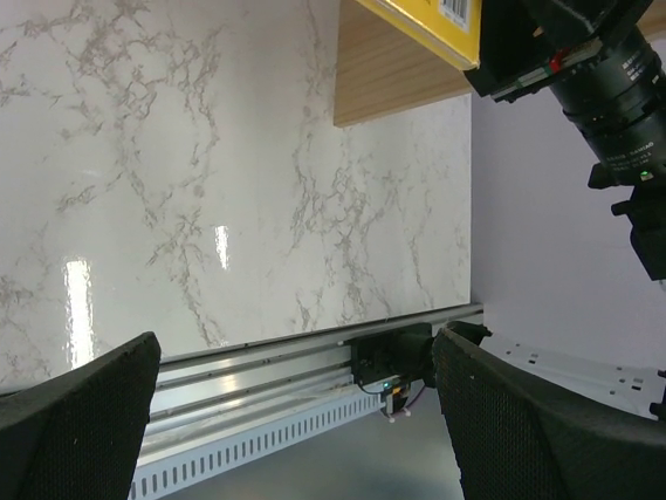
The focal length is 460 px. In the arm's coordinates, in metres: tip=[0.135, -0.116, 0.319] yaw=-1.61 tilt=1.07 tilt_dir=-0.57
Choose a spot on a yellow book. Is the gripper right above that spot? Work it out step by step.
Yellow book: pixel (446, 26)
Going straight down, the gripper lands at: (41, 300)
Error right in the image ≈ 0.145 m
Error up in the image ≈ 0.165 m
Image right, in the arm's axes = (cos(yaw), sin(yaw)) = (cos(-1.61), sin(-1.61)) = (-0.039, -0.999)
Image up, in the arm's axes = (-sin(yaw), cos(yaw)) = (0.999, -0.039)
Move = error right × image right + error up × image up = 0.145 × (-0.039, -0.999) + 0.165 × (0.999, -0.039) = (0.159, -0.151) m
Goal = tip + move = (0.135, -0.116) + (0.159, -0.151) = (0.294, -0.267) m
Length of the move = √(0.159² + (-0.151)²) = 0.219 m
Lined up (within 0.02 m)? 0.219 ≥ 0.02, so no
